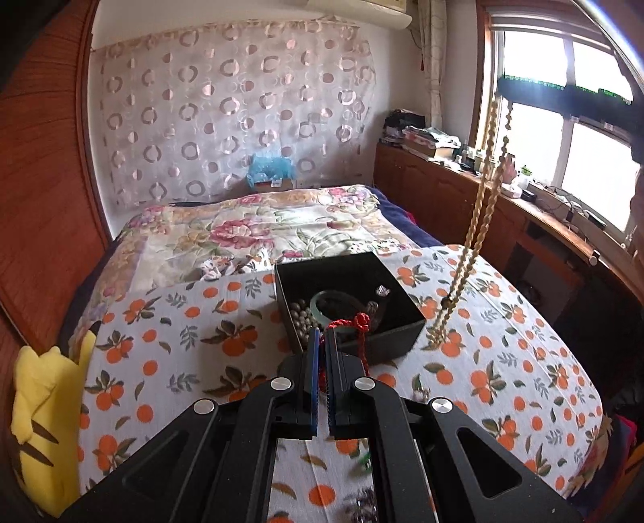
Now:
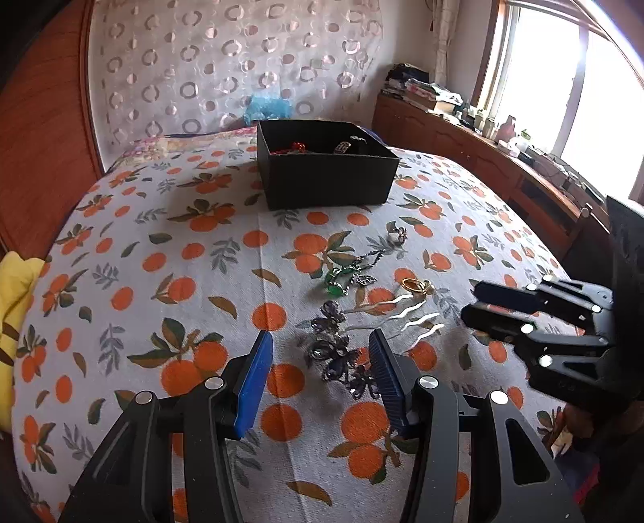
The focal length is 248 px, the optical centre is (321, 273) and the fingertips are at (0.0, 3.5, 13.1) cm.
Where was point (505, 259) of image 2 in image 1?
[518, 378]
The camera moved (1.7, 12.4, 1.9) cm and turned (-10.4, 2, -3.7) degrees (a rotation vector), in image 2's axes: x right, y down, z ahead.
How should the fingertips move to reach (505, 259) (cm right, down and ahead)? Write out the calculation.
In image 1: (518, 378)
Lens distortion: too large to triangulate
Depth by eye ≈ 23.4 cm
Right of the camera ≈ 21.8 cm
Down from the camera ≈ -1.7 cm
From the fingertips = (right, down, depth) - fingertips = (21.8, -1.7, 23.4) - (0.0, 3.5, 13.1) = (21.8, -5.2, 10.3) cm
Is that point where the fingertips would close? no
